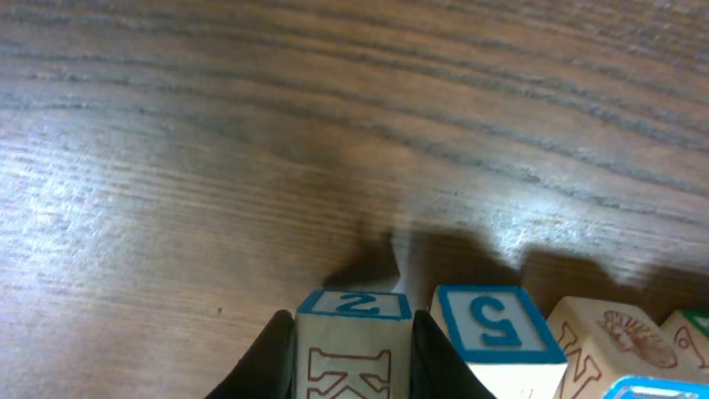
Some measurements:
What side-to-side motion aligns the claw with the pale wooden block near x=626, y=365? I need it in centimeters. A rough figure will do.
right: 8 cm
